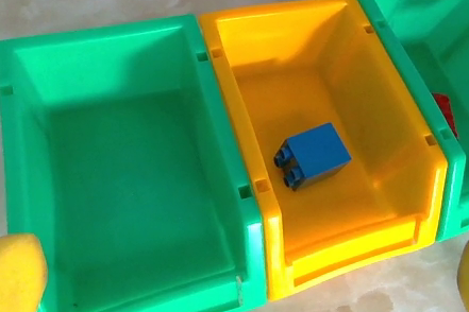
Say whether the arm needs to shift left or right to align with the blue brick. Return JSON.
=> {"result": "right"}
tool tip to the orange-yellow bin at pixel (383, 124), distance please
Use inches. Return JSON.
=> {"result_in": 8.7}
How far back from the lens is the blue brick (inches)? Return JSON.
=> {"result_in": 11.4}
